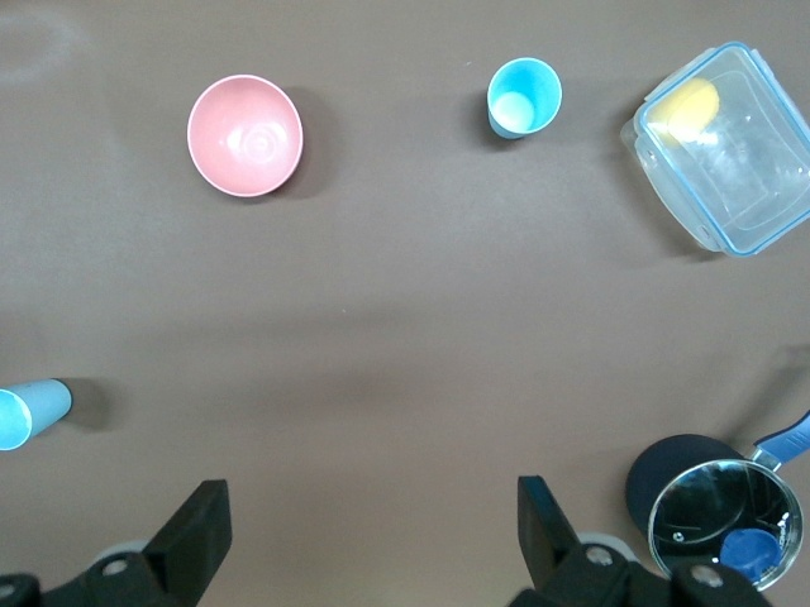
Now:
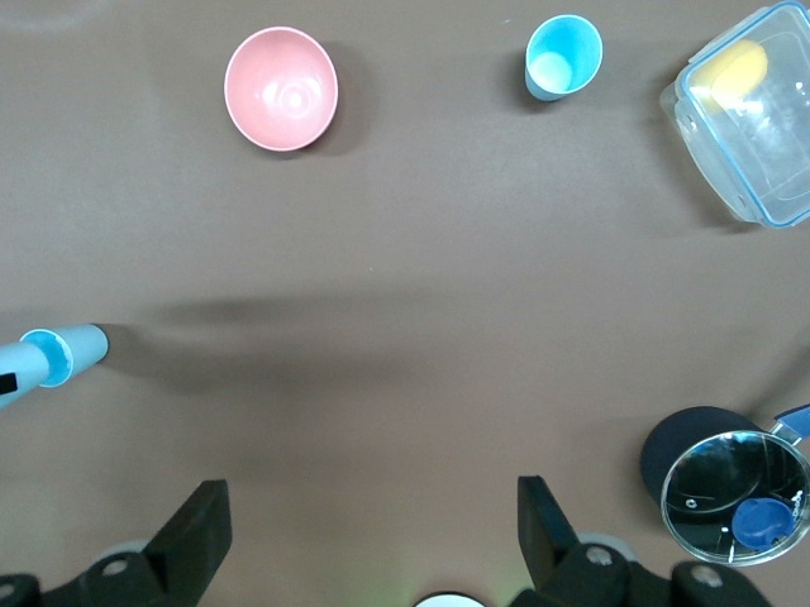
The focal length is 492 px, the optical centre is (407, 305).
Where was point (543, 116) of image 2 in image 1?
[508, 154]
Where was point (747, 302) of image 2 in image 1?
[718, 329]
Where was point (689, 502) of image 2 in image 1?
[676, 536]
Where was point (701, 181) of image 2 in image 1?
[666, 212]
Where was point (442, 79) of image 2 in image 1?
[407, 120]
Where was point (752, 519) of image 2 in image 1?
[740, 550]
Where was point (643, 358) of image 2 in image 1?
[621, 389]
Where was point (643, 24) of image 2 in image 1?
[599, 64]
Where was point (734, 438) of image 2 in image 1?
[716, 467]
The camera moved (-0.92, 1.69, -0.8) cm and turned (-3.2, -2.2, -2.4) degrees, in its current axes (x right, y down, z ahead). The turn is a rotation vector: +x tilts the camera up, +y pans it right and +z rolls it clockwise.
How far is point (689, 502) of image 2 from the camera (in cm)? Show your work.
In image 1: (676, 536)
Lens distortion: small
Corrected for the turn = (676, 536) rotated by (3.2, 2.2, 2.4) degrees = (684, 519)
Parallax in y = 519 - 502 = 17 px
Pixels from centre = 519 - 305 = 214 px
Depth = (focal length · move down - pixels from centre · move ahead) / parallax = (492 · 1.69 - 214 · (-0.8)) / 17 = (831.48 - (-171.2)) / 17 = 1002.68 / 17 = 59.0 cm
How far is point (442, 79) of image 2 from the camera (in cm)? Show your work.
In image 1: (407, 120)
Lens distortion: small
Corrected for the turn = (407, 120) rotated by (3.2, 2.2, 2.4) degrees = (435, 88)
Parallax in y = 88 - 79 = 9 px, too small to triangulate
Depth ≈ 58.7 cm
